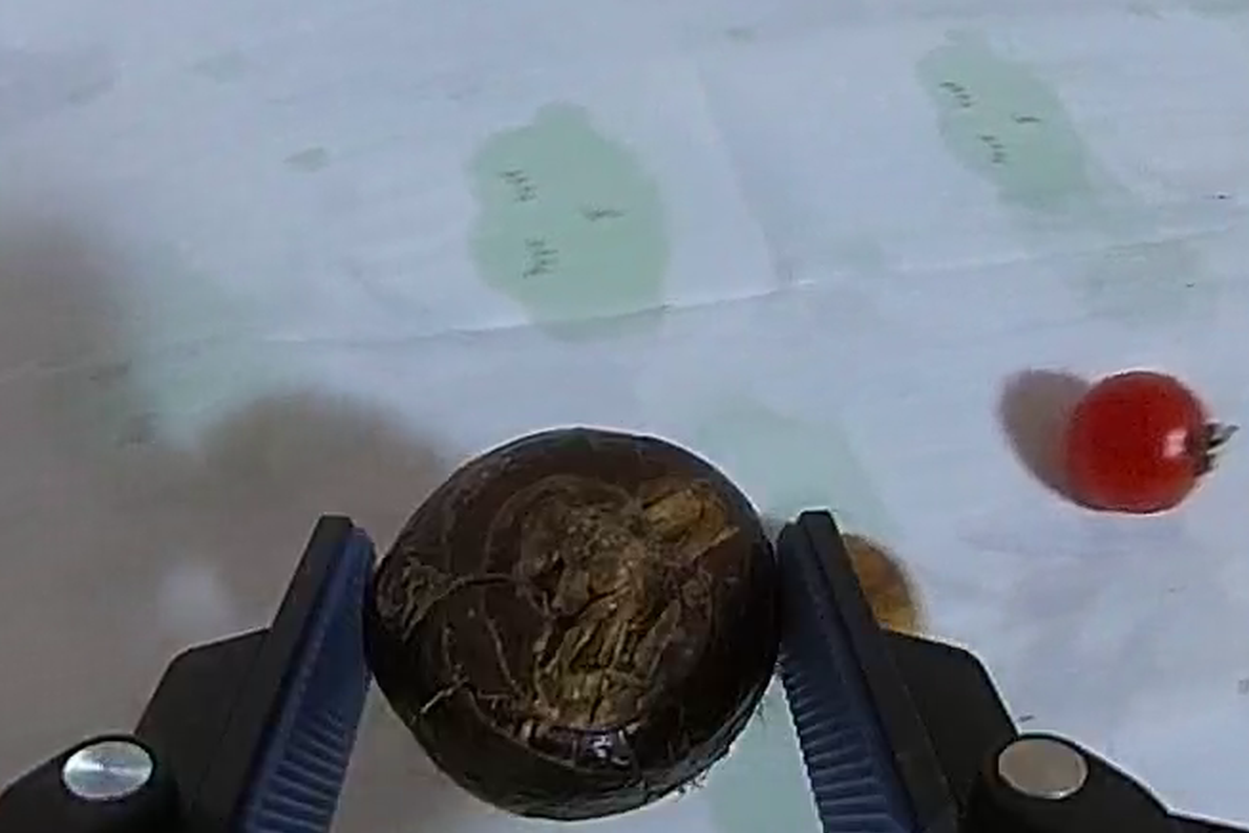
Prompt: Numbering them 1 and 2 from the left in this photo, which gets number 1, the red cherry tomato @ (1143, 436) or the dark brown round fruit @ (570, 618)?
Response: The dark brown round fruit.

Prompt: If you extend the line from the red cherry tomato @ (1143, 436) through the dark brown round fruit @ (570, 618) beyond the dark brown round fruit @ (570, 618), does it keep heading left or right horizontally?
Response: Left.

